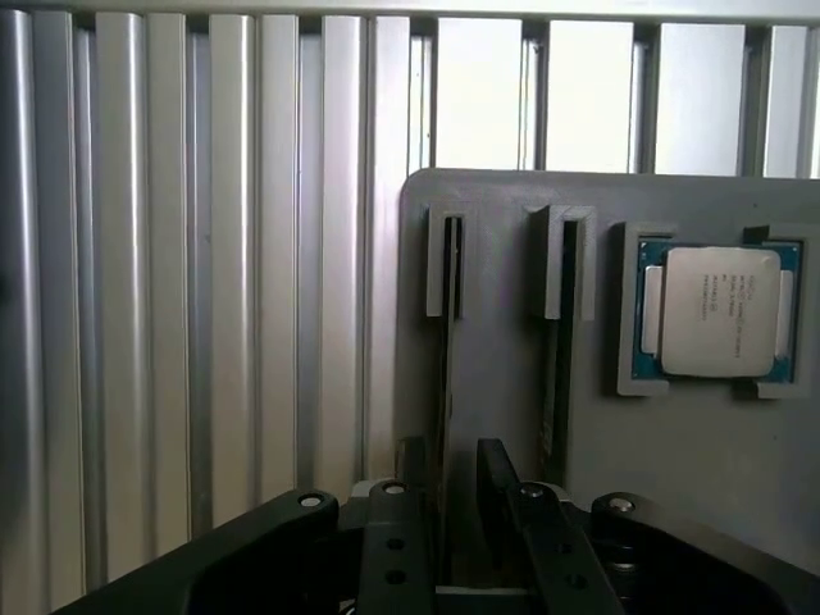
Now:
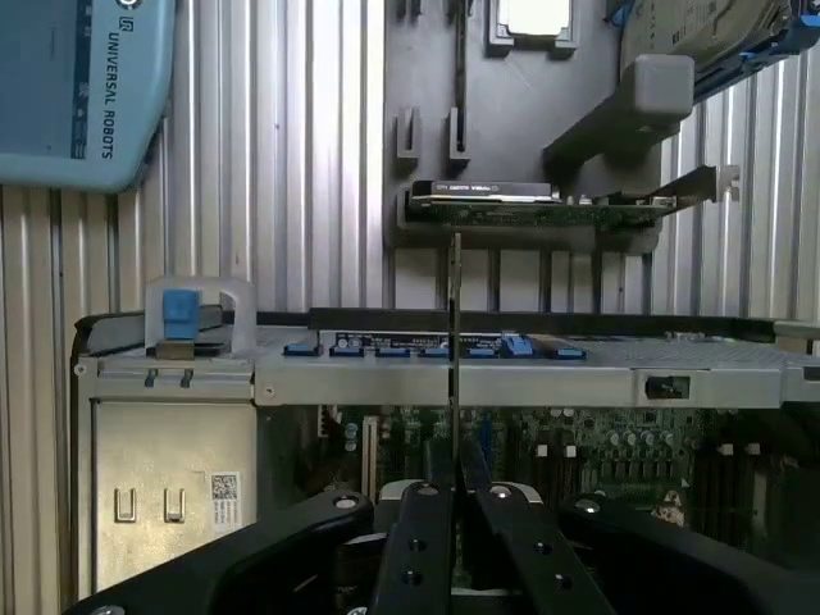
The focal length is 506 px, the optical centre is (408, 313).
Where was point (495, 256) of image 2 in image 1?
out of view
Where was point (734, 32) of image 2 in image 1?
out of view
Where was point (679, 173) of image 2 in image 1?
out of view
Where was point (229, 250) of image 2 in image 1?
out of view
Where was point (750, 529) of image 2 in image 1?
out of view
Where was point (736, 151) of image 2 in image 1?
out of view
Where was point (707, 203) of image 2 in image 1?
out of view
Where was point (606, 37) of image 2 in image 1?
out of view
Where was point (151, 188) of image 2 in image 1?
out of view
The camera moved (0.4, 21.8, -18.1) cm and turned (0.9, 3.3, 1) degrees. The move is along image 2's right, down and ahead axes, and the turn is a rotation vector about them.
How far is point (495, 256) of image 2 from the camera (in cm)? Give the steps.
Same point in image 1: out of view, so can't triangulate
Depth by eye ≈ 38.0 cm
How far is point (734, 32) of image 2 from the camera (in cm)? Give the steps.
Same point in image 1: out of view, so can't triangulate
Depth by eye ≈ 25.1 cm
